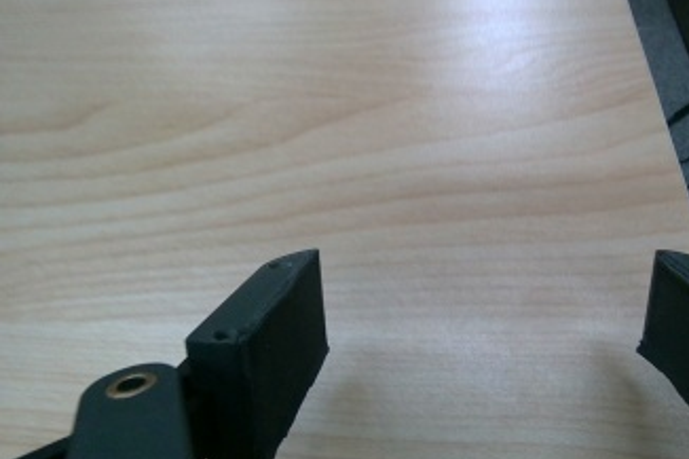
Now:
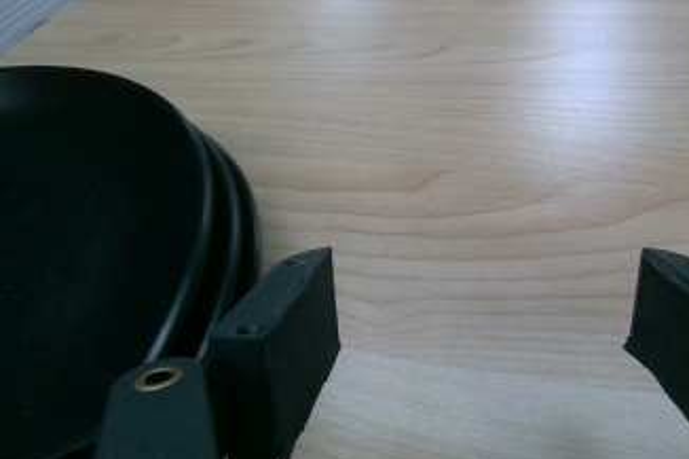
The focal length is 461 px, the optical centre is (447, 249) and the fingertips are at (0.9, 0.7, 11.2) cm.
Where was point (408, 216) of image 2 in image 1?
[49, 158]
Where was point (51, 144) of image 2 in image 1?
out of view
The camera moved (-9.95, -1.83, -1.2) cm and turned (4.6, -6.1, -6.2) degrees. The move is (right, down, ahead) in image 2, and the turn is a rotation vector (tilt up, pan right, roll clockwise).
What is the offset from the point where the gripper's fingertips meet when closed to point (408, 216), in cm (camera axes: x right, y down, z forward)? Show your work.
Match in image 1: (49, 158)
Lens distortion: small
Corrected for the turn = (49, 158) rotated by (-4.6, 6.1, 6.2) degrees = (141, 166)
Parallax in x = 141 − 408 = -267 px
Pixels from centre = 141 − 447 = -306 px
Depth = (focal length × move right − pixels from centre × move ahead) ÷ parallax = (461 × (-9.95) − (-306) × (-1.2)) ÷ (-267) = (-4586.95 − 367.2) ÷ (-267) = -4954.15 ÷ (-267) = 18.6 cm
Right of the camera = (x − centre x) × depth ÷ focal length = (408 − 447) × 18.6 ÷ 461 = -1.6 cm
Down from the camera = (y − centre y) × depth ÷ focal length = (216 − 249) × 18.6 ÷ 461 = -1.3 cm
Offset = (right, down, depth) − fingertips = (-1.6, -1.3, 18.6) − (0.9, 0.7, 11.2) = (-2.5, -2.0, 7.4) cm
Is that point where the fingertips would close? no
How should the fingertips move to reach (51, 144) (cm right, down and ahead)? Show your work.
Match in image 1: out of view, so can't triangulate
Depth by eye ≈ 16.6 cm
Right of the camera = (x − centre x) × depth ÷ focal length = (51 − 447) × 16.6 ÷ 461 = -14.3 cm
Down from the camera = (y − centre y) × depth ÷ focal length = (144 − 249) × 16.6 ÷ 461 = -3.8 cm
Offset = (right, down, depth) − fingertips = (-14.3, -3.8, 16.6) − (0.9, 0.7, 11.2) = (-15.2, -4.5, 5.4) cm
Is that point where the fingertips would close? no
